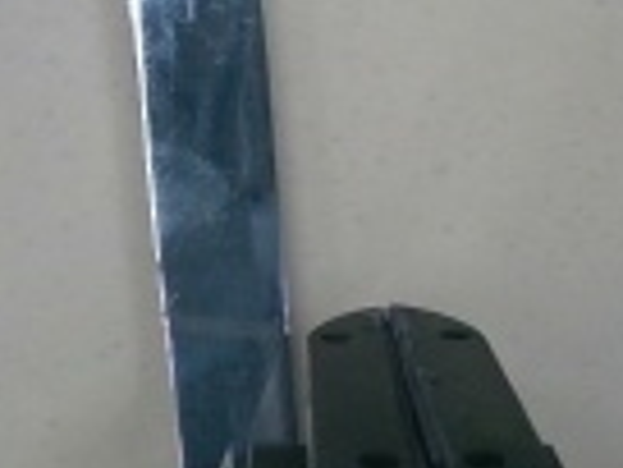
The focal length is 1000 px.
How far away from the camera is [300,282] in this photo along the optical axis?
0.397 feet

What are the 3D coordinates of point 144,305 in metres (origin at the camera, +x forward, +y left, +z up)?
(0.123, 0.021, -0.009)

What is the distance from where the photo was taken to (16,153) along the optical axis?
5.14 inches

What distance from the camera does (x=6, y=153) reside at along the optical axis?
5.14 inches

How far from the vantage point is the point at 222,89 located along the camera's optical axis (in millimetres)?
132

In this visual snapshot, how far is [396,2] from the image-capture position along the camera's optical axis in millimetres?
136

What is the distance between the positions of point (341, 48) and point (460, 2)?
1.7cm

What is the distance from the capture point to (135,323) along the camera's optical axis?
0.402ft

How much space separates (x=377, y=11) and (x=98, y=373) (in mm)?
60

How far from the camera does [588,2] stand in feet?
0.454

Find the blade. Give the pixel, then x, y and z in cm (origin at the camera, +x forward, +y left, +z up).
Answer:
(213, 231), at (12.7, 1.3, 0.0)

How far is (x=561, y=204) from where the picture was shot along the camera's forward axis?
13.4 cm

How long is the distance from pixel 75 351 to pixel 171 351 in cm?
1.6

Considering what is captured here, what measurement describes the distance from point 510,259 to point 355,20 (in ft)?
0.124

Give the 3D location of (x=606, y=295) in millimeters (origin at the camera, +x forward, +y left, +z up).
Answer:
(133, -40, -8)
